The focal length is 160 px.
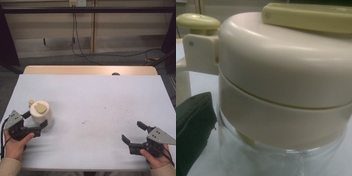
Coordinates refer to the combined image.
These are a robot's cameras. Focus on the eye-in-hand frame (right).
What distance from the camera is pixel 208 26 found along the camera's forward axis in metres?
0.08

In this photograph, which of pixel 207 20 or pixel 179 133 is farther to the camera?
pixel 207 20

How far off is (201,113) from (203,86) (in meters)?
0.17

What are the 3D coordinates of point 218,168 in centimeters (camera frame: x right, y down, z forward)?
(-3.8, 6.9, 13.6)

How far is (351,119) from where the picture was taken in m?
0.20

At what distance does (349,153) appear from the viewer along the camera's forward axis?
16.0cm

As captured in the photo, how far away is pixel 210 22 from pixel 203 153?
11.6 centimetres

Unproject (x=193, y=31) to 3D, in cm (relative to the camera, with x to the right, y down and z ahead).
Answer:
(-3.6, -2.9, 8.2)

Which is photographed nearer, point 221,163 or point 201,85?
point 221,163

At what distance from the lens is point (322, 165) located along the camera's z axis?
14.6 cm

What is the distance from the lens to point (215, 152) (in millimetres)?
148

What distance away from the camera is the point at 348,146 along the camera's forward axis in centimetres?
16.7

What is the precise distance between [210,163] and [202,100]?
0.09 m

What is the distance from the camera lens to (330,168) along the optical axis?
0.14m

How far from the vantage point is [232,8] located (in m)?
1.39

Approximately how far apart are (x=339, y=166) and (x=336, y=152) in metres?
0.02
